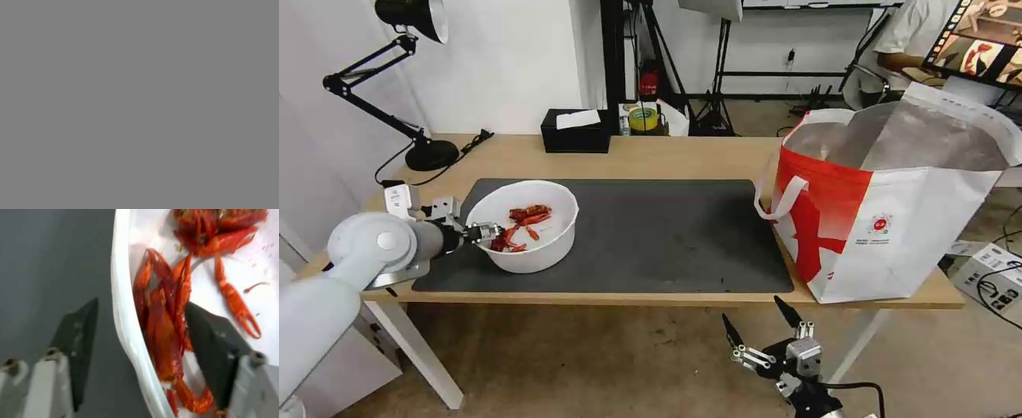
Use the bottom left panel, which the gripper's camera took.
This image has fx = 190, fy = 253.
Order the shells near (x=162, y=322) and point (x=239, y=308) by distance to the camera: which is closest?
Pretty sure it's the shells near (x=162, y=322).
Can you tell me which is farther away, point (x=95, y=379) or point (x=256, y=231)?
Point (x=256, y=231) is more distant.
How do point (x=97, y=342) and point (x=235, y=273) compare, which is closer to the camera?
I'd say point (x=97, y=342).
